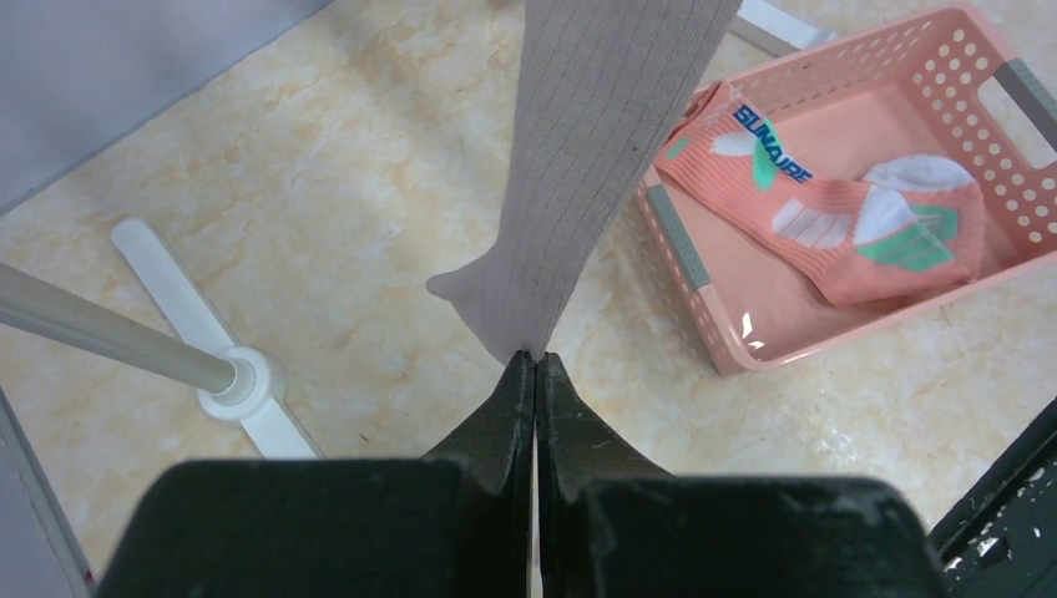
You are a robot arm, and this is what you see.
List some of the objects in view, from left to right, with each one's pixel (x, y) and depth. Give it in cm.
- white metal stand: [237, 384]; 39.1 cm
- pink plastic basket: [848, 106]; 47.7 cm
- pink sock: [914, 224]; 40.7 cm

